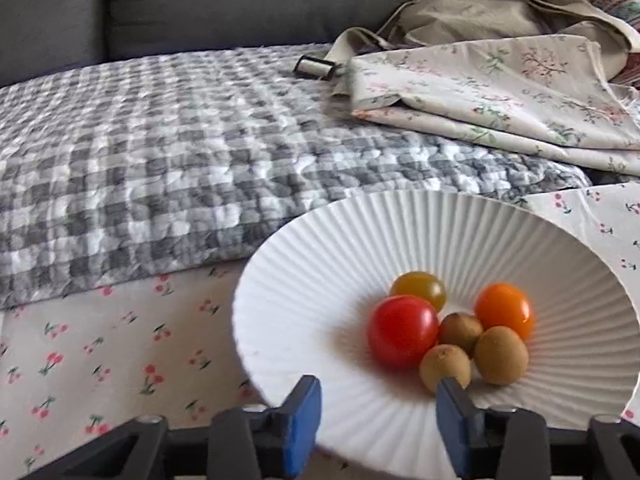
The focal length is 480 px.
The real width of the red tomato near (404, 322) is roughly 3.6cm.
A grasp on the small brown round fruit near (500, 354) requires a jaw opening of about 2.6cm.
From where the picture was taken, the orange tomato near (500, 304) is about 25.2cm away.
